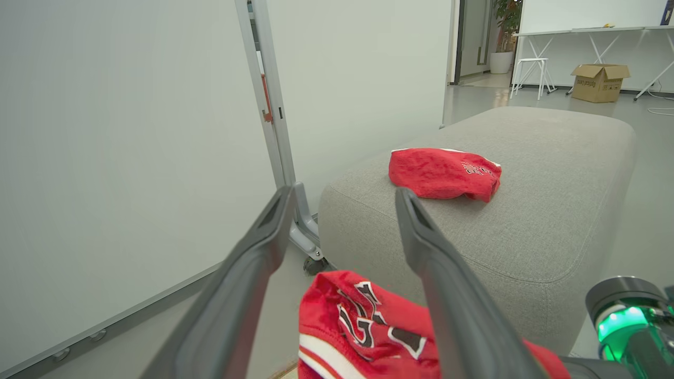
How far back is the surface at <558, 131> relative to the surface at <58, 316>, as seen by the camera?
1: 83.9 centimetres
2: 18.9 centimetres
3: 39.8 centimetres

2

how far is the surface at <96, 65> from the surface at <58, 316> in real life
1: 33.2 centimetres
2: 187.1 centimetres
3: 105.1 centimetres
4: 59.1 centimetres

4

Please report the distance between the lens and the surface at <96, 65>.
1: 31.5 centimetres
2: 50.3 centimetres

2

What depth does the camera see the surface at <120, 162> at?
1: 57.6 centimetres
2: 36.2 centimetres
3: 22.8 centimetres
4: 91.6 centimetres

1

